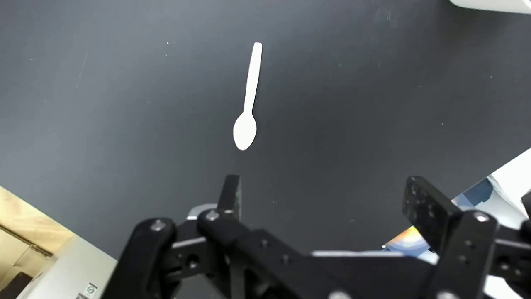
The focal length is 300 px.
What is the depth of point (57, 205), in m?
0.490
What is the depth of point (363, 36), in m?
0.390
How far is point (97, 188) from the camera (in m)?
0.477
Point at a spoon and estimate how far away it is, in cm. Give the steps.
Location: (245, 130)
Edges: (240, 149), (260, 64)
Size in pixels = √((260 - 240)² + (149 - 64)²) = 87 px
Physical size ≈ 12.6 cm
Depth = focal length · physical size / size in pixels = 300 · 12.6 / 87 = 43.4 cm
